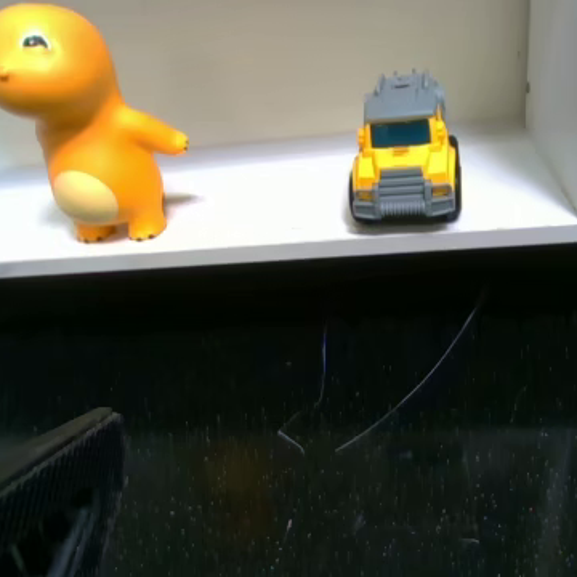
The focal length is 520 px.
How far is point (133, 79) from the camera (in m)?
0.453
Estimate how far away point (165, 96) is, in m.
0.460
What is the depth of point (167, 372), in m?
0.371
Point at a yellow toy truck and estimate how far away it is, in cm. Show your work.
Pixel: (403, 148)
Endpoints: (357, 148), (455, 144)
Span in pixels = sqrt((455 - 357)**2 + (148 - 144)**2) = 98 px
True span ~ 5.4 cm
Distance from the camera = focal length * true span / span in pixels = 520 * 5.4 / 98 = 28.7 cm
